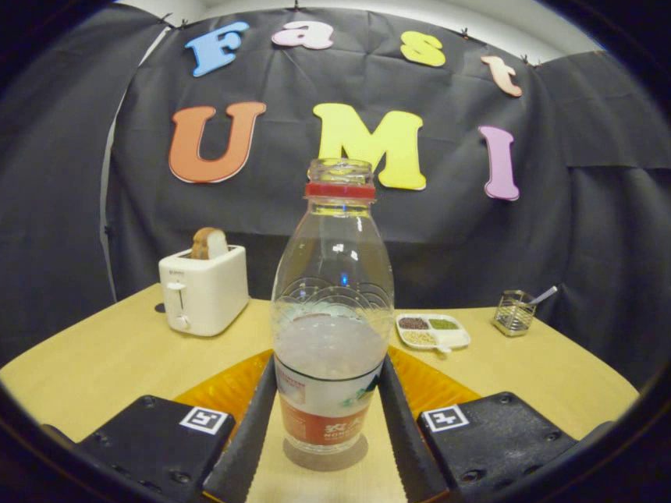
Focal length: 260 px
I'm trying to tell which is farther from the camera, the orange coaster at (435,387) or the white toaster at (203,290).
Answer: the white toaster
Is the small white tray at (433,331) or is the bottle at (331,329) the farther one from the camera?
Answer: the small white tray
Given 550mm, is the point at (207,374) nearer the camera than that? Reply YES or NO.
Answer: YES
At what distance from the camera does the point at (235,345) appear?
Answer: 412mm
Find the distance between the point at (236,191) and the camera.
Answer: 657mm
